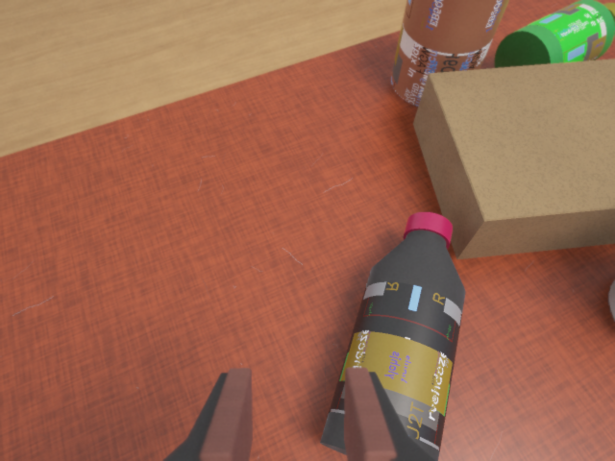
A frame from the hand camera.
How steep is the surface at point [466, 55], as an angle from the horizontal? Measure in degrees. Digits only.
90
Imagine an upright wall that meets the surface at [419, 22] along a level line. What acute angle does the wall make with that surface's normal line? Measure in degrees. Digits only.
90
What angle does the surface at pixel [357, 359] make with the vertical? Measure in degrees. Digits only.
39
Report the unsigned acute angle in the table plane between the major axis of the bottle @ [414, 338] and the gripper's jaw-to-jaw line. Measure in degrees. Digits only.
70
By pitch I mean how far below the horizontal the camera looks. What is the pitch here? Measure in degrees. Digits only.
60
